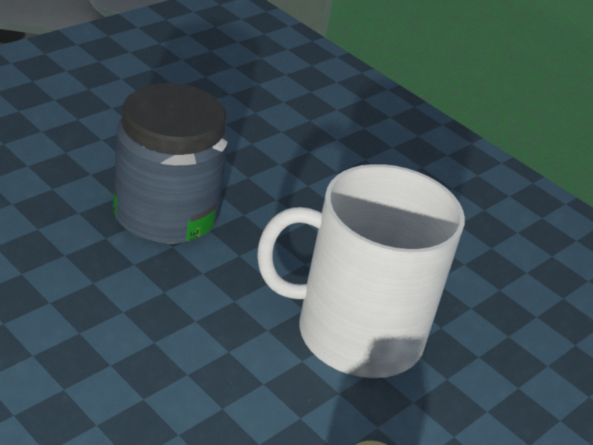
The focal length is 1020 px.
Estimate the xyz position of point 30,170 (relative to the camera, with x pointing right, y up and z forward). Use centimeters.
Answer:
(-20.9, 4.1, 79.9)

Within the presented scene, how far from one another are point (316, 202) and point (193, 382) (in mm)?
222

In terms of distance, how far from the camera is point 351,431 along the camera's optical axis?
641 mm

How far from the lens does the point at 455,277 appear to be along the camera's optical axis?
774 mm

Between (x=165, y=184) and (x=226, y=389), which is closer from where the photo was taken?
(x=226, y=389)

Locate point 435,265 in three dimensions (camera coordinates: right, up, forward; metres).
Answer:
(0.086, -0.027, 0.628)

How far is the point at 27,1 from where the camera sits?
6.968 feet

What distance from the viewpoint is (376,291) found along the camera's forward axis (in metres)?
0.632

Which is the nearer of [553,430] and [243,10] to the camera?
[553,430]

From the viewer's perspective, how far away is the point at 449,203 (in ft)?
2.180

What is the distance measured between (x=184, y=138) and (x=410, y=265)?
0.185 m

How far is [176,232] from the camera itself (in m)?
0.742

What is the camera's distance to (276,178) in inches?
33.03

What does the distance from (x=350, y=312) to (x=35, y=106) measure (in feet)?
1.222

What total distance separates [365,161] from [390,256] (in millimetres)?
274

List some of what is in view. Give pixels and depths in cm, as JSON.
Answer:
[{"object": "jar", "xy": [170, 162], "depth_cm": 70.3}, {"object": "mug", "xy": [367, 280], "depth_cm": 62.9}]

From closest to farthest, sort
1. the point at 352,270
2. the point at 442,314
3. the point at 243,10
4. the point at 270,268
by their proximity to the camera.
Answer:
1. the point at 352,270
2. the point at 270,268
3. the point at 442,314
4. the point at 243,10

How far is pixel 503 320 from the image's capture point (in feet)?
2.440
